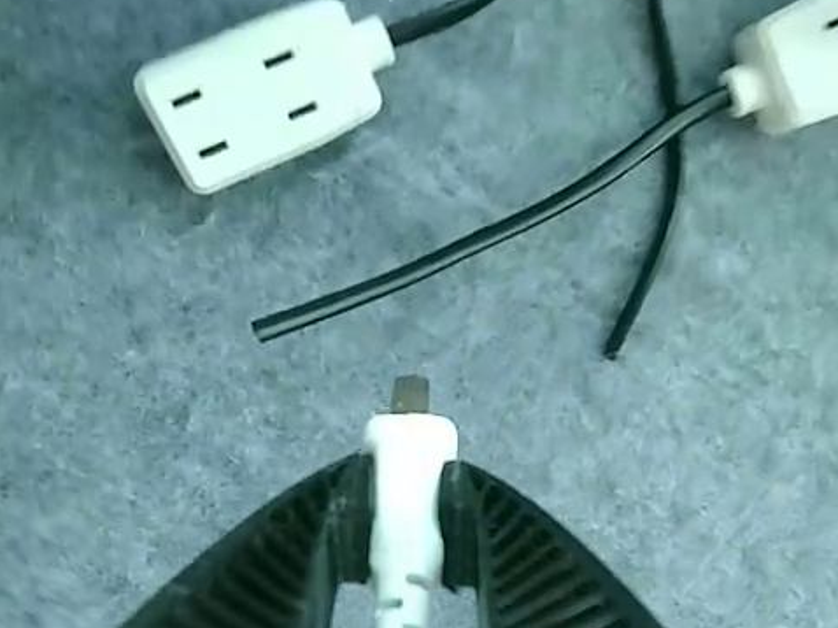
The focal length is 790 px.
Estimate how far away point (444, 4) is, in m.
0.194
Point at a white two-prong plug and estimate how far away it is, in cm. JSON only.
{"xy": [409, 506], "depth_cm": 12.1}
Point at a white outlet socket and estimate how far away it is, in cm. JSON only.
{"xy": [263, 90], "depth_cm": 16.8}
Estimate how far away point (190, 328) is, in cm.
19.7
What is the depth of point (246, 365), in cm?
19.9
